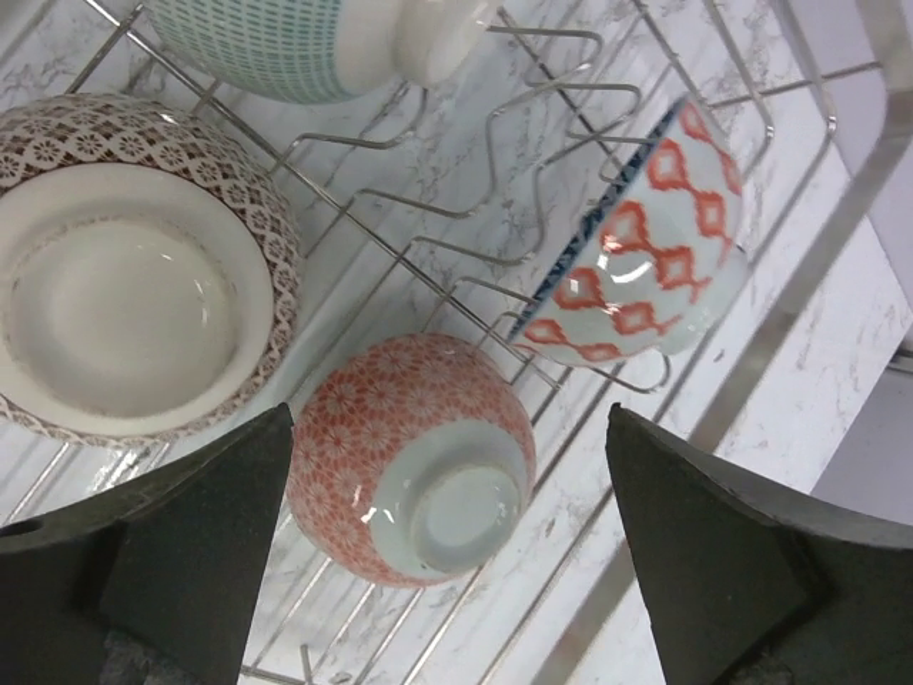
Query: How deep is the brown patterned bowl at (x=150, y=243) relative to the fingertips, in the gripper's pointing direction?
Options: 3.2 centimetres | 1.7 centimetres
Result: 3.2 centimetres
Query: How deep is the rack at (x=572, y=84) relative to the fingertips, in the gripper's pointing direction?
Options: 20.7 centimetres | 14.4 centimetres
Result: 20.7 centimetres
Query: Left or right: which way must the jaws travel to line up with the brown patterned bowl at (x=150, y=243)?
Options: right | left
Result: left
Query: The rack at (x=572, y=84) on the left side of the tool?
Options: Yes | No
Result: No
